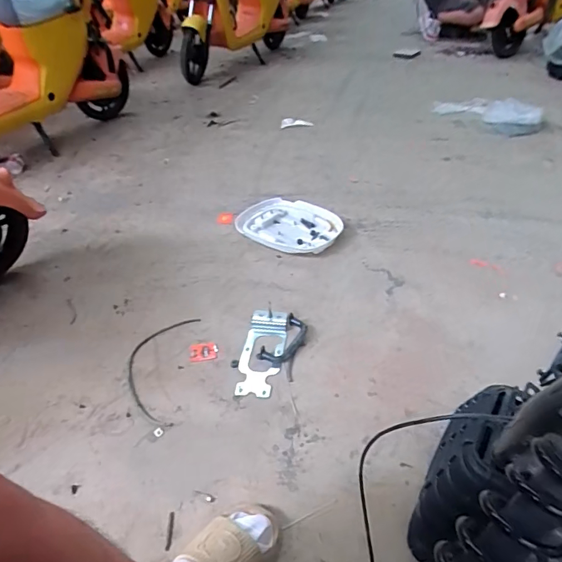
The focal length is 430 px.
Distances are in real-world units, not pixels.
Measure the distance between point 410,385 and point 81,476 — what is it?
0.71 meters

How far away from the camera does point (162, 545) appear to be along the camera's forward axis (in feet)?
2.44

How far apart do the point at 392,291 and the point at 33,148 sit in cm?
180.2

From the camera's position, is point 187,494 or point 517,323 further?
point 517,323

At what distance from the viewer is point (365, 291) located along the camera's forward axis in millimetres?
1231

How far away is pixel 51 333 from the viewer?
1153mm

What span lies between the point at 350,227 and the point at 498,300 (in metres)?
0.54

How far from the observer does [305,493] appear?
2.606 ft

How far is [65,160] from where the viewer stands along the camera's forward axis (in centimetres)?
195.5

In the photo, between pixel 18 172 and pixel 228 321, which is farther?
pixel 18 172

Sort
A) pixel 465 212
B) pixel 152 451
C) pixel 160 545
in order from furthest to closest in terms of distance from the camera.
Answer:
1. pixel 465 212
2. pixel 152 451
3. pixel 160 545

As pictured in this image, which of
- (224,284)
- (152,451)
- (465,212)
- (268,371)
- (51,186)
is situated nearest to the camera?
(152,451)

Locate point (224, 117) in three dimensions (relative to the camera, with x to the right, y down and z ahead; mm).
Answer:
(-321, -931, 2425)

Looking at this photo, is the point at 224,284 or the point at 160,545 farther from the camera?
the point at 224,284

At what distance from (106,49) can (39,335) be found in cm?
142.0

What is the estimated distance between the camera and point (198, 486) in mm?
816

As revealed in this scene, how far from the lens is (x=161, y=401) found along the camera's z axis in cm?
96.9

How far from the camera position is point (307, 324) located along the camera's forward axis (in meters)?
1.14

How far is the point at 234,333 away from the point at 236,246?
1.306 ft

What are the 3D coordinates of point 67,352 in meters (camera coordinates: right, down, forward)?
(-0.555, 0.185, 1.107)

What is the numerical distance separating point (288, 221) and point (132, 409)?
847 mm

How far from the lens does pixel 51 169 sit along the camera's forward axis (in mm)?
1932

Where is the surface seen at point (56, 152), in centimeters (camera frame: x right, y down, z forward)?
(-103.4, -59.1, 196.7)
